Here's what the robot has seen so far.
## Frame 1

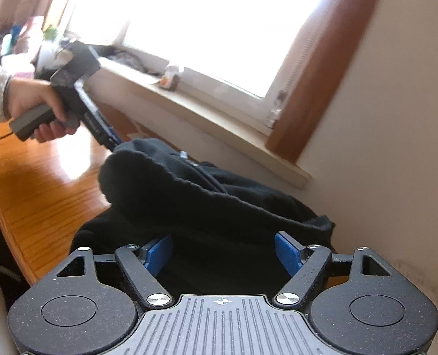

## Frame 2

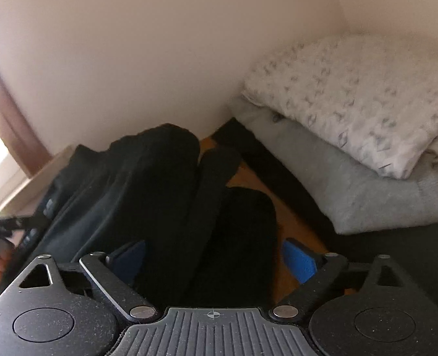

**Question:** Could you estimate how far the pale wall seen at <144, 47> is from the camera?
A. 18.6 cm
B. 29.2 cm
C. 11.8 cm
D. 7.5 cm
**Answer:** B

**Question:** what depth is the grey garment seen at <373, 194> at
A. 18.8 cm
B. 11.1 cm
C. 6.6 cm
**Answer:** B

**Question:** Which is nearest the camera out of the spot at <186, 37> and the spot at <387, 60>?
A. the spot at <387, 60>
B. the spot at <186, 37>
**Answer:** A

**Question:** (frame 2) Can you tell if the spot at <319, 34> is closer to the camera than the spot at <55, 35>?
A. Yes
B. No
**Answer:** B

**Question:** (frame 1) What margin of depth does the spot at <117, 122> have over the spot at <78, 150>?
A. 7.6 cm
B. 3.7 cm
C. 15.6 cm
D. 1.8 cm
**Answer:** C

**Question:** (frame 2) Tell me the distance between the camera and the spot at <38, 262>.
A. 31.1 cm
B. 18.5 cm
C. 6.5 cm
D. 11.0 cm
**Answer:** C

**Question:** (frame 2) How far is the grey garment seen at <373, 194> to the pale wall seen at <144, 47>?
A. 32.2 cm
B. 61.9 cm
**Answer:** A

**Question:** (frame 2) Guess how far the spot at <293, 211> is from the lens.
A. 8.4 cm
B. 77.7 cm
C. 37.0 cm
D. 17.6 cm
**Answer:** D

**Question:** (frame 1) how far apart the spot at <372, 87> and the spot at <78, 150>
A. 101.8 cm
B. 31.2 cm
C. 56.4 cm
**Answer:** C

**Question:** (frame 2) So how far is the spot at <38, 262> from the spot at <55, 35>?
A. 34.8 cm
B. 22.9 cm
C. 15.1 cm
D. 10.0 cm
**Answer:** A

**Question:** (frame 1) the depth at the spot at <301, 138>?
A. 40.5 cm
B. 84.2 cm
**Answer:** A

